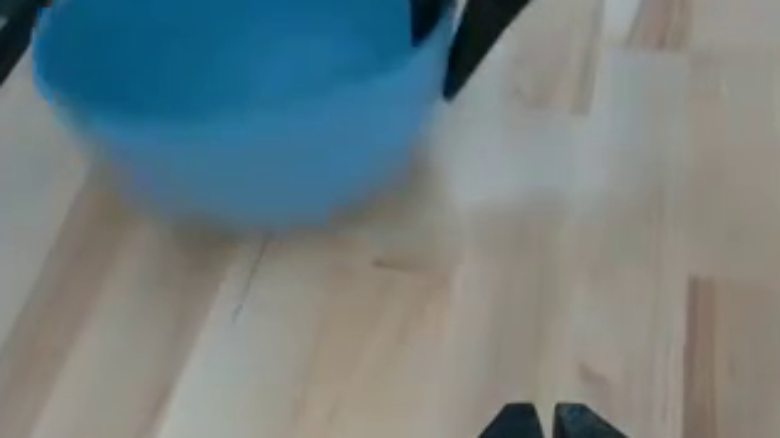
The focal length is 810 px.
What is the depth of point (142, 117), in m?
0.316
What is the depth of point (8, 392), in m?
0.288
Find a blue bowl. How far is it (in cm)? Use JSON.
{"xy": [236, 75], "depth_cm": 33.9}
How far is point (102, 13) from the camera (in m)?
0.305
